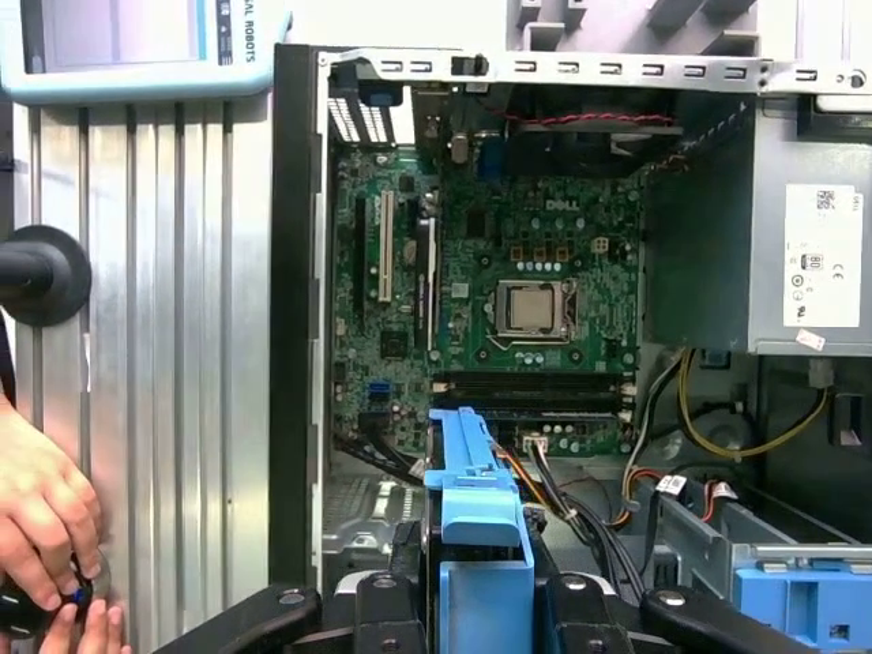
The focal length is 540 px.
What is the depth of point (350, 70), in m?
0.283
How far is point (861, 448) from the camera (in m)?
0.300
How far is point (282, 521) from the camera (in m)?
0.279
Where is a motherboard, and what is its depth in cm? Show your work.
Pixel: (485, 289)
Edge pixels: (334, 296), (637, 300)
Size in the image = sqrt((637 - 334)^2 + (300 - 296)^2) = 303 px
Physical size: about 24.3 cm
Distance from the camera = focal length * physical size / size in the image = 540 * 24.3 / 303 = 43.3 cm
